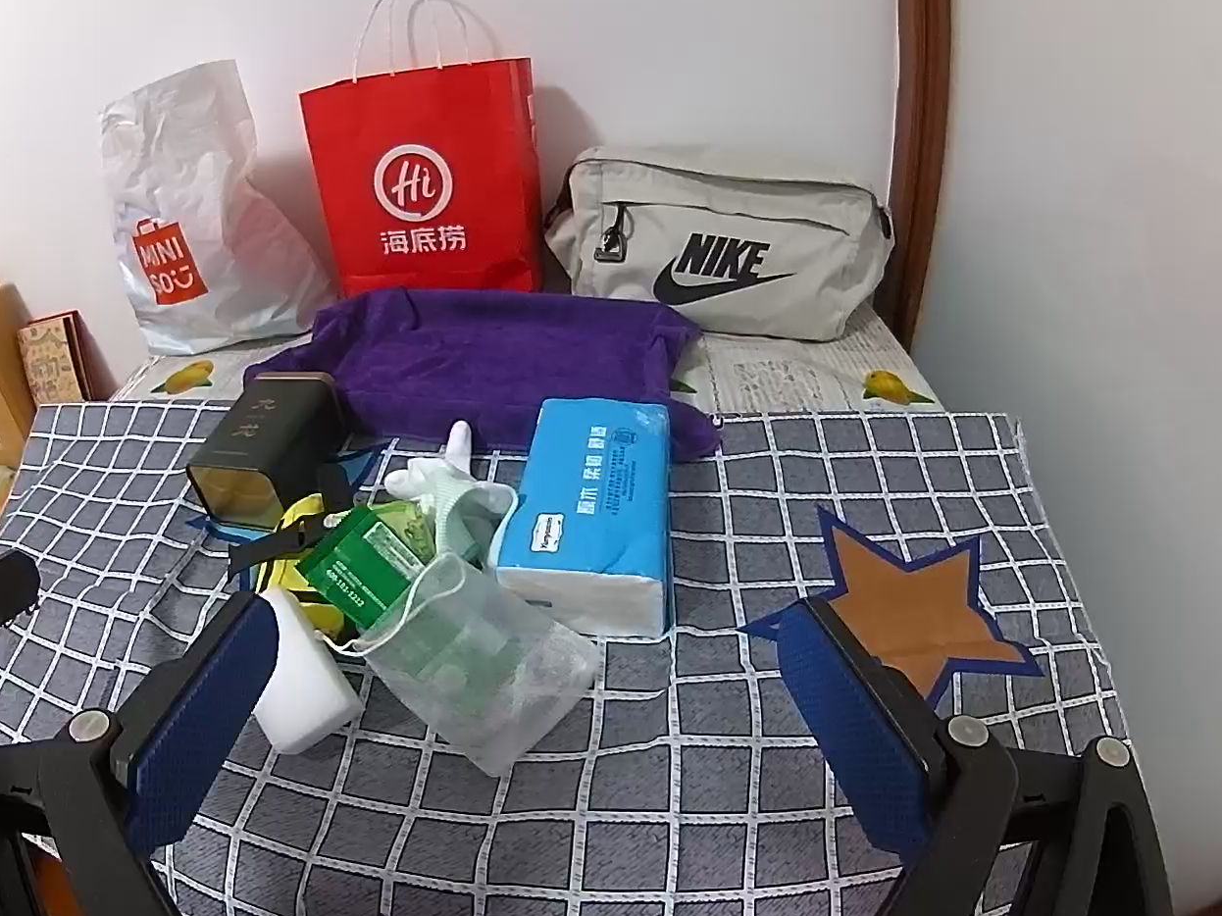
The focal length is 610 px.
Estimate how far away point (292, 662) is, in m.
0.28
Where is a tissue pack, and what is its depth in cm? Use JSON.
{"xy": [584, 545], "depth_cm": 31.4}
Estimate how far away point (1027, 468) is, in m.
0.39
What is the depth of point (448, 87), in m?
0.52
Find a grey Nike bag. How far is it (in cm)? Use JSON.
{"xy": [714, 235], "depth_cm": 56.1}
